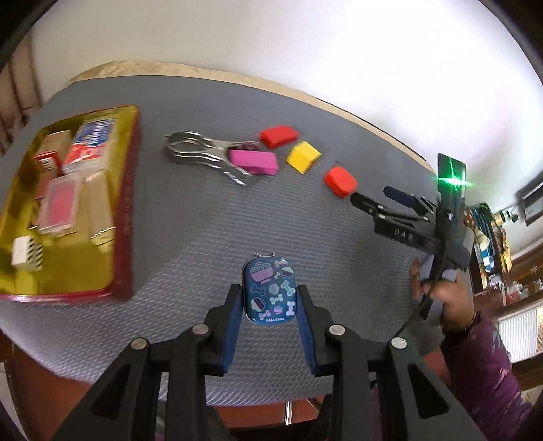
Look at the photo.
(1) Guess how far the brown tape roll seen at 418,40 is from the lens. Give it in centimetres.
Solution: Not found.
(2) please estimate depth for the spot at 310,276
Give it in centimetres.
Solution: ~21.8 cm.
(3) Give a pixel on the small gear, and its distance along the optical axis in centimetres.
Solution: Not in the image.
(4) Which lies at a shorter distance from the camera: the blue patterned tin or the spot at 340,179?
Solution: The blue patterned tin.
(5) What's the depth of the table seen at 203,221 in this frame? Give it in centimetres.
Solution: ~20.7 cm.
